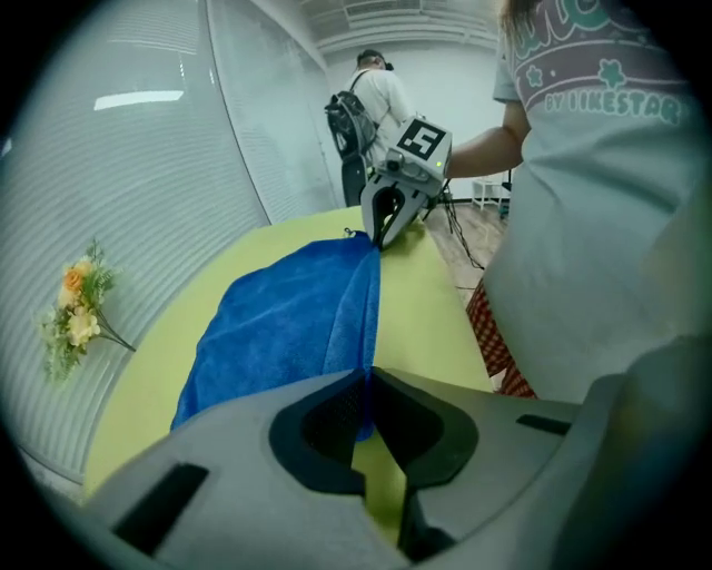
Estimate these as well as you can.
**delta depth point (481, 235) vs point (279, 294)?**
about 61.4 inches

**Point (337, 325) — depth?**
about 5.9 inches

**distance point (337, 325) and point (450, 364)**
about 3.9 inches

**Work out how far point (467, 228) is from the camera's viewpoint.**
about 75.9 inches

